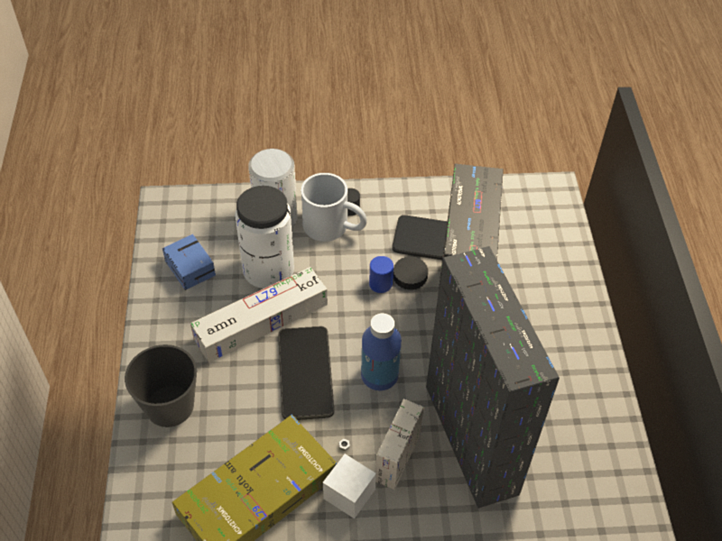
How far apart, point to point, are the cap @ x=410, y=272 and the box @ x=189, y=261, in metres? Answer: 0.32 m
Looking at this photo, would you say the spot at x=377, y=479 is nearer to the camera than the box @ x=189, y=261? Answer: yes
whats closer to the camera the spot at x=320, y=459 or the spot at x=347, y=171 Answer: the spot at x=320, y=459
Along the viewing direction, how far away is the bottle @ x=381, y=353, in metres? Answer: 1.20 m
How far back from the lens is the cap @ x=410, y=272, in metres? Answer: 1.38 m
